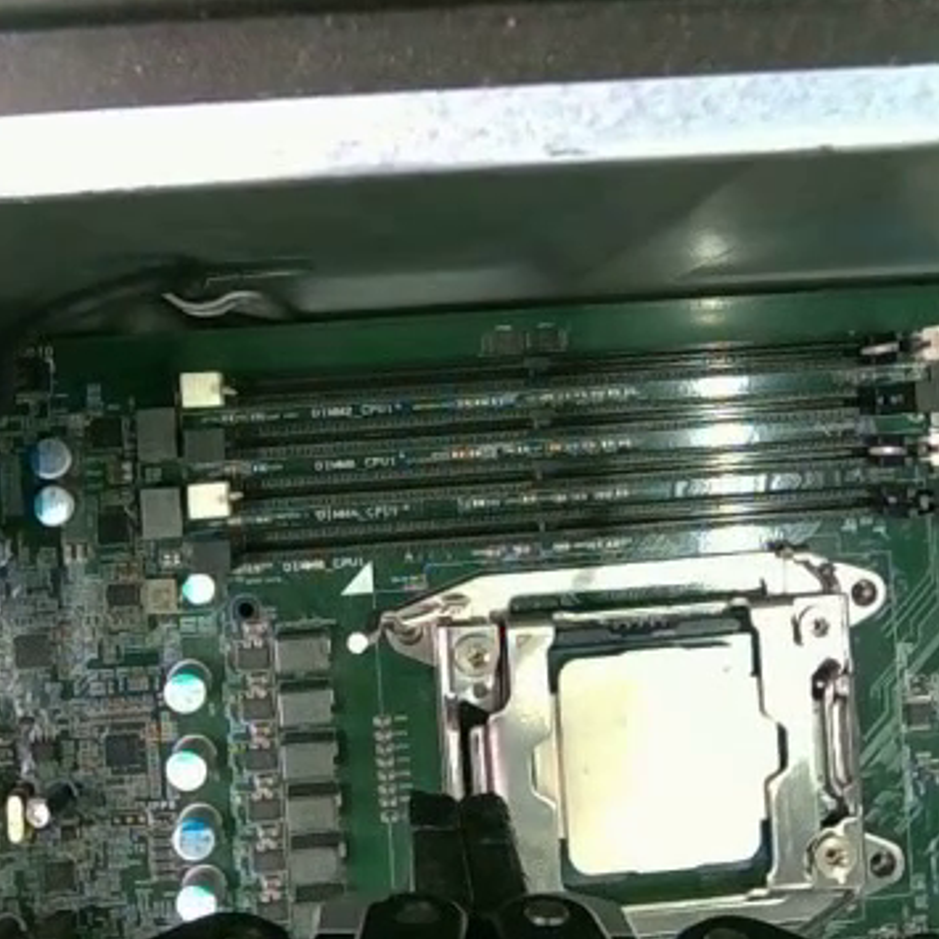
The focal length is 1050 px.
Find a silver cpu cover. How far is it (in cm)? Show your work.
Pixel: (654, 712)
Edges: (446, 762), (856, 734)
Apparent span = √((856 − 446)² + (762 − 734)²) = 411 px
True span ≈ 8.2 cm
Distance from the camera = focal length × true span / apparent span = 1050 × 8.2 / 411 = 20.9 cm
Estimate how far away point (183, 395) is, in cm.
19.0
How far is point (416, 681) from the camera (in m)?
0.210
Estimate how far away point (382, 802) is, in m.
0.209
